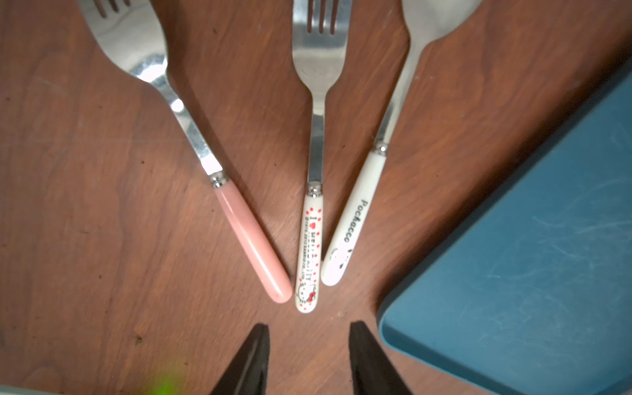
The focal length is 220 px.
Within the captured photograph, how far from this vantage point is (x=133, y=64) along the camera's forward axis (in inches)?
3.12

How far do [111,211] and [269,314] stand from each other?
4.33 inches

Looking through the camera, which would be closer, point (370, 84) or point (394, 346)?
point (370, 84)

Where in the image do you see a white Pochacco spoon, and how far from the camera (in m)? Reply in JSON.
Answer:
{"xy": [352, 223], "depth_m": 0.118}

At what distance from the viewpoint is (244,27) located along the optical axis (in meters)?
0.086

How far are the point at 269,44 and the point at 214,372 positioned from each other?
0.218m

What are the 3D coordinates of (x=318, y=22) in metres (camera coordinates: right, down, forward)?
(0.002, -0.065, 0.087)

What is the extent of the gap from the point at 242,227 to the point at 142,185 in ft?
0.168

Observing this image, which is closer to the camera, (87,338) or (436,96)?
(436,96)

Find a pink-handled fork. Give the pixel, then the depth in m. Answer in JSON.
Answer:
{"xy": [251, 246], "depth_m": 0.119}

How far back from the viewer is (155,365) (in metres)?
0.166

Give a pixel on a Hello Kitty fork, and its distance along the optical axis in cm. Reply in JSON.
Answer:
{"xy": [309, 253], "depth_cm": 12.5}

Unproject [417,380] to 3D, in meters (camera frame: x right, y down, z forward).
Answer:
(0.106, 0.173, 0.225)

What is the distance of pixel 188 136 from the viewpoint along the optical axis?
9.9 cm

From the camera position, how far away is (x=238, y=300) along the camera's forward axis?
0.147 meters

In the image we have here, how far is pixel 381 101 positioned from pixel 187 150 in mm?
93

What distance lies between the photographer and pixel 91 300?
0.134 m

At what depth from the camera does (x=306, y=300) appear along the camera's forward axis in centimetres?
13.8

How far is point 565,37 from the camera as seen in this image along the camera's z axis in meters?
0.101

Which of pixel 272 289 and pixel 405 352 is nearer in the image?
pixel 272 289
